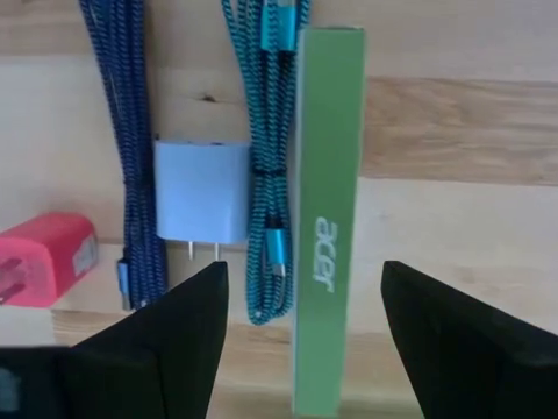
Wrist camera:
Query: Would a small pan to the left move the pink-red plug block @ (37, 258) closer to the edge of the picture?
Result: no
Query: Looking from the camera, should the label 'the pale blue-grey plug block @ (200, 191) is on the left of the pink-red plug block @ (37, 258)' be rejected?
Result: yes
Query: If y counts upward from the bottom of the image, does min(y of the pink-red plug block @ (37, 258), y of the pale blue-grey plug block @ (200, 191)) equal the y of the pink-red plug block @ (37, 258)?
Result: yes
